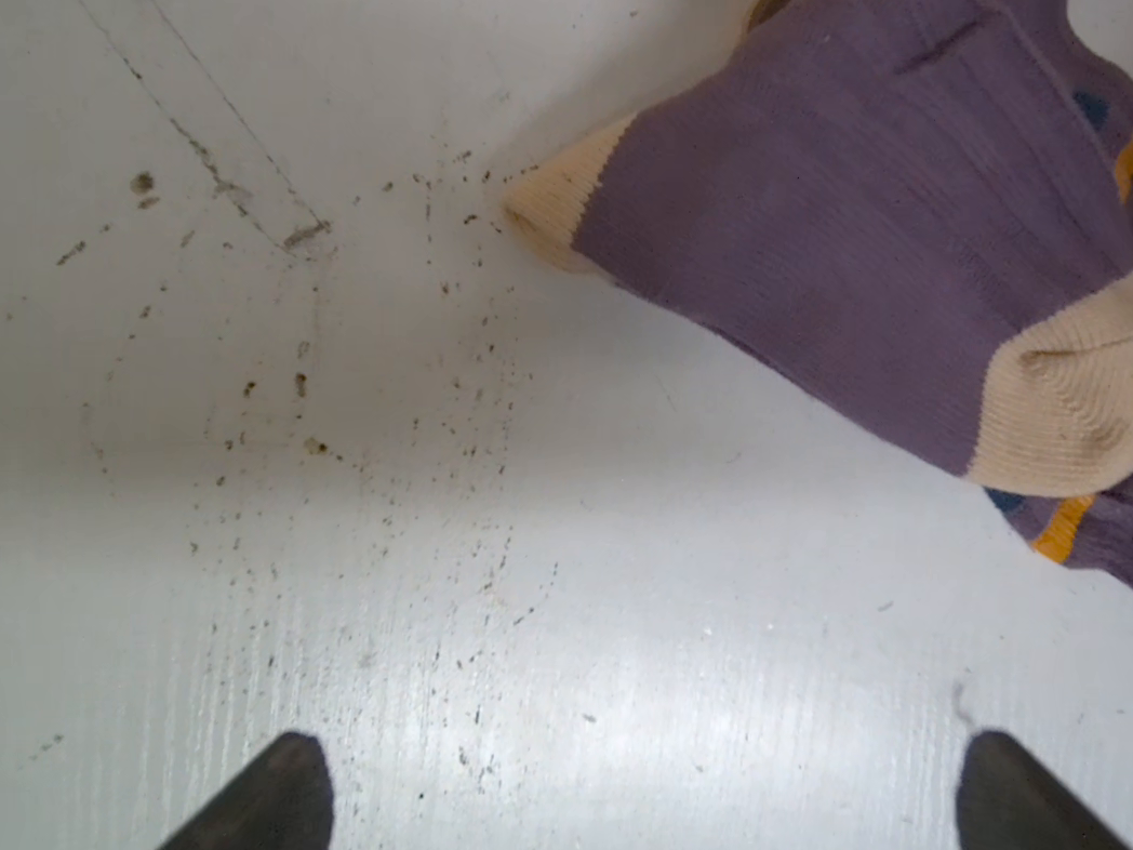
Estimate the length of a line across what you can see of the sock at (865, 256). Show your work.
Real size ≈ 12.8 cm
Opposite edges: (729, 63), (1033, 493)
Size in the image = √((1033 - 729)² + (493 - 63)²) = 527 px
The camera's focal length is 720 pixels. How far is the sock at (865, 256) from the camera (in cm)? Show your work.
Depth = focal length · real size / size in the image = 720 · 12.8 / 527 = 17.5 cm
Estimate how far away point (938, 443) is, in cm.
18.5
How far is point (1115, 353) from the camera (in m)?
0.177
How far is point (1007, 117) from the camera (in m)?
0.157
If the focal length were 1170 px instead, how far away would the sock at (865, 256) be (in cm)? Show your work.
Depth = focal length · real size / size in the image = 1170 · 12.8 / 527 = 28.4 cm
